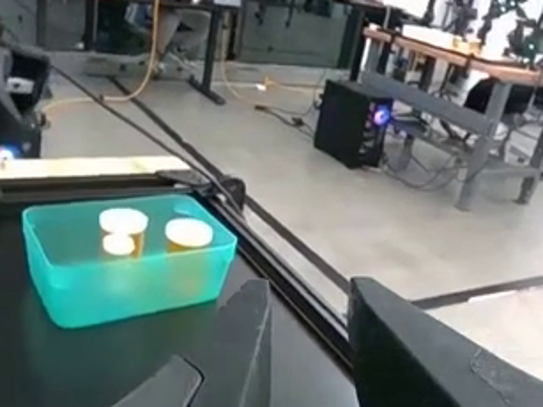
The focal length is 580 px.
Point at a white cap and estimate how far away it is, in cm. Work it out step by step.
Position in the image: (121, 220)
Opposite edges: (99, 219), (145, 222)
Apparent size = sqrt((145 - 99)^2 + (222 - 219)^2) = 46 px
Physical size: about 4.5 cm
Distance from the camera = focal length * physical size / apparent size = 580 * 4.5 / 46 = 56.7 cm
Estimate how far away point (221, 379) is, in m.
0.068
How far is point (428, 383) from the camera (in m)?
0.071
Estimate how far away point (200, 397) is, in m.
0.064
